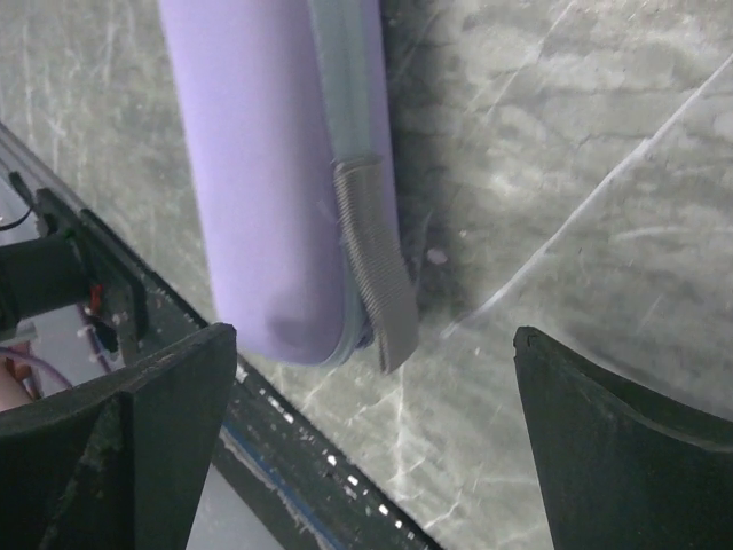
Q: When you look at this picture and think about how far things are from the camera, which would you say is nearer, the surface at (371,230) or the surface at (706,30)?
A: surface at (706,30)
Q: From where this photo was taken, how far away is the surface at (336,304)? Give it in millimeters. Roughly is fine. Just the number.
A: 158
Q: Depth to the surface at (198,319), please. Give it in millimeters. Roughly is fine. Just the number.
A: 348
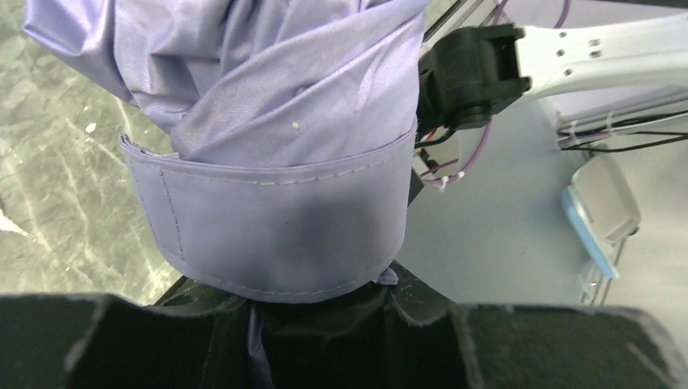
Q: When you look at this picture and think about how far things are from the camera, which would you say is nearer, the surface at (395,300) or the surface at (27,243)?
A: surface at (395,300)
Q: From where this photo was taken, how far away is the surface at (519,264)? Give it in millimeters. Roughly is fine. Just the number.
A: 524
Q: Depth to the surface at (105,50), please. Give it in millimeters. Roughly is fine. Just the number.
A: 65
